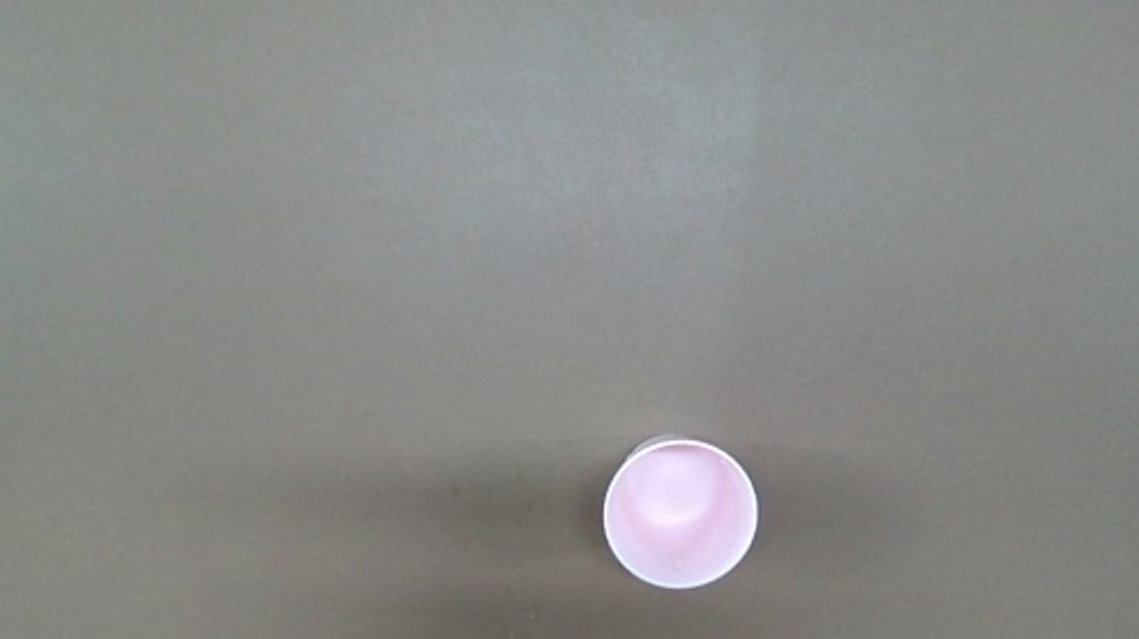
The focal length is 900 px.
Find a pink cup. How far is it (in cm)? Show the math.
Location: (681, 515)
Endpoints: (605, 512), (757, 512)
Apparent size = 757 - 605 = 152 px
Real size ≈ 8.2 cm
Distance from the camera = focal length · real size / apparent size = 900 · 8.2 / 152 = 48.6 cm
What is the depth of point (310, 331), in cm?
52.4
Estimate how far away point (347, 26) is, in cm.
49.3
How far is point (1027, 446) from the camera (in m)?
0.51
